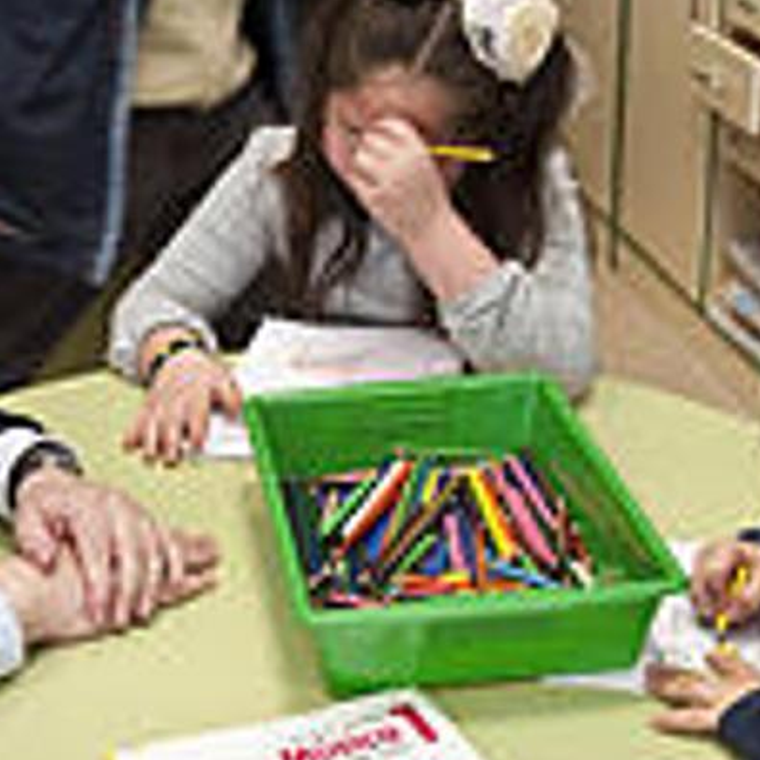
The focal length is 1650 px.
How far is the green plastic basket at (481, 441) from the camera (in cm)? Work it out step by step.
Opposite edges: (279, 562), (679, 565)
True size ~ 29.0 cm
Size in the image = sqrt((679 - 279)**2 + (565 - 562)**2) = 400 px
Distance from the camera = focal length * true size / size in the image = 1650 * 29.0 / 400 = 119.6 cm
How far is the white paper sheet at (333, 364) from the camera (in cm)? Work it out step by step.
Opposite edges: (202, 453), (459, 352)
True size ~ 26.9 cm
Size in the image = sqrt((459 - 202)**2 + (453 - 352)**2) = 276 px
Distance from the camera = focal length * true size / size in the image = 1650 * 26.9 / 276 = 160.8 cm
